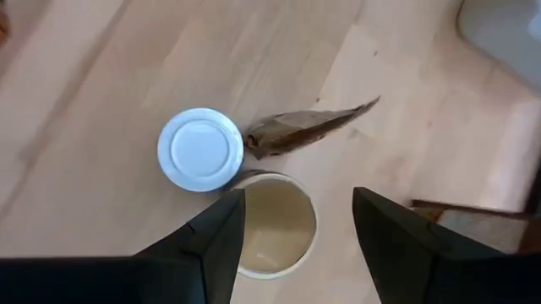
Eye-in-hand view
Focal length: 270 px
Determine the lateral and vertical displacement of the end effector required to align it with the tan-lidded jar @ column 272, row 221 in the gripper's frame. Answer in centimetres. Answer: left by 1.1 centimetres; down by 3.4 centimetres
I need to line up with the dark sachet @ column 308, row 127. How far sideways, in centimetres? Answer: right by 1.1 centimetres
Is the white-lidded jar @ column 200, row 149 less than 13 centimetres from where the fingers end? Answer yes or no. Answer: yes
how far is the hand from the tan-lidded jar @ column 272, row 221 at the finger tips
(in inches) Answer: about 1.9 inches
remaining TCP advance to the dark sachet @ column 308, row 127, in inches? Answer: about 2.4 inches
